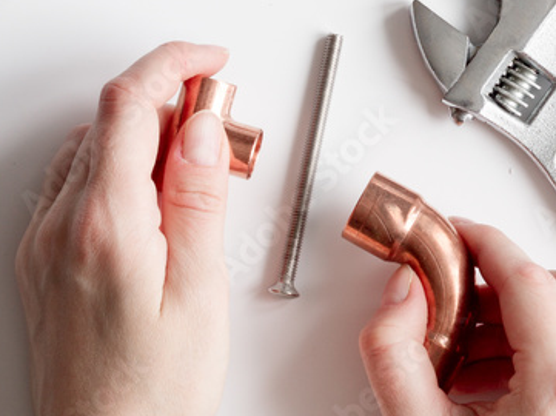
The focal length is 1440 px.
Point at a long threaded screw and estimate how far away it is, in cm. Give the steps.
Position in the image: (310, 167)
Endpoints: (285, 296), (334, 34)
Size in the image = sqrt((334 - 285)^2 + (296 - 34)^2) = 267 px
Physical size ≈ 9.1 cm
Depth = focal length * physical size / size in the image = 1440 * 9.1 / 267 = 49.1 cm
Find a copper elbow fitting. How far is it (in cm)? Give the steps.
Position in the image: (427, 256)
Endpoints: (375, 174), (462, 358)
Size in the image = sqrt((462 - 375)^2 + (358 - 174)^2) = 204 px
Physical size ≈ 6.7 cm
Depth = focal length * physical size / size in the image = 1440 * 6.7 / 204 = 47.3 cm
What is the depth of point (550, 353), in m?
0.462
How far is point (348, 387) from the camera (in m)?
0.495
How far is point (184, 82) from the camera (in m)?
0.481
